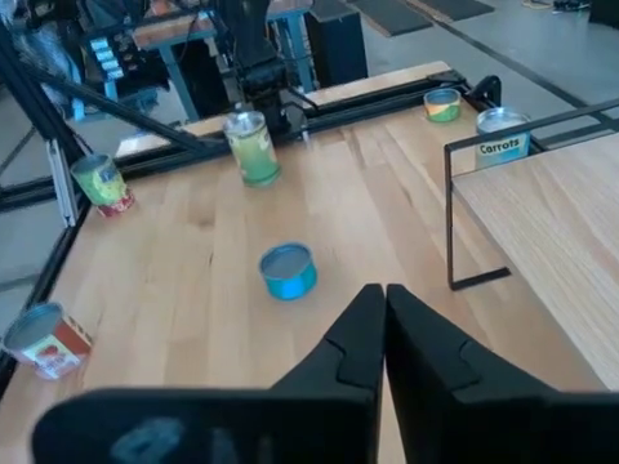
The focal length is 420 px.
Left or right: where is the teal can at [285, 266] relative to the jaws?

Left

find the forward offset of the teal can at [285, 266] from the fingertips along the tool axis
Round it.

0.36 m

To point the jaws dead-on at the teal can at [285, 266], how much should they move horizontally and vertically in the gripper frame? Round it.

Left 0.08 m / down 0.16 m

